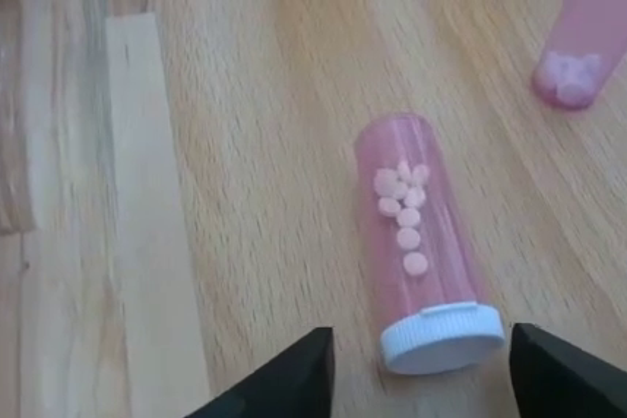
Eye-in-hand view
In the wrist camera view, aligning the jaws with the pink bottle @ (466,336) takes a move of 8 millimetres right and 8 millimetres up.
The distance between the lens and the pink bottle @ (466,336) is 98 millimetres.
